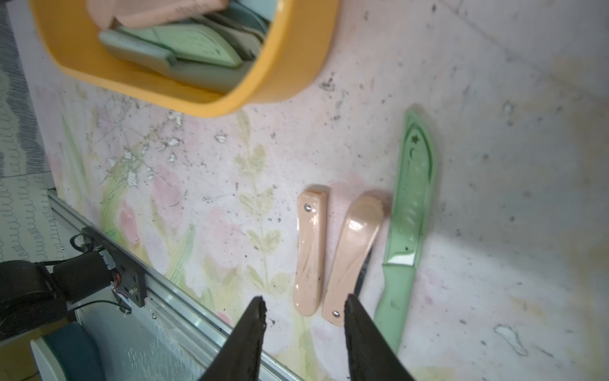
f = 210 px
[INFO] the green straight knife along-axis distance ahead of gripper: 4cm.
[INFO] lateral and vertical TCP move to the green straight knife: 6cm to the right / 1cm up.
